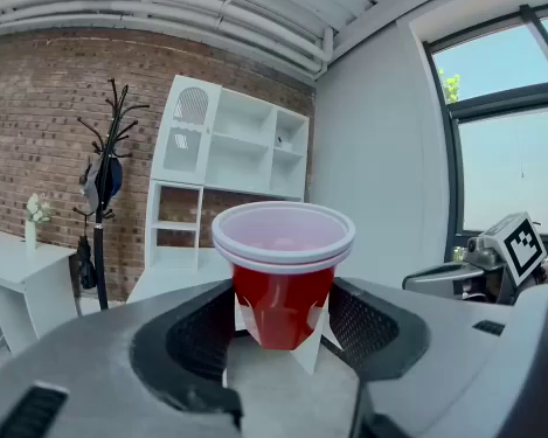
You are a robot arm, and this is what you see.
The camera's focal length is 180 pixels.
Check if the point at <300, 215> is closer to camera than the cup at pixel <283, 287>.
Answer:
no
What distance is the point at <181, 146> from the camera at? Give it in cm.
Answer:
88.3cm
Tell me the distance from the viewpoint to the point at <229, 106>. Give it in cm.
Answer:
112.4cm
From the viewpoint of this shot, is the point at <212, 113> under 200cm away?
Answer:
yes
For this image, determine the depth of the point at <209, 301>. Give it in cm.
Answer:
8.8cm
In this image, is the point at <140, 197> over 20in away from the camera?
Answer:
yes
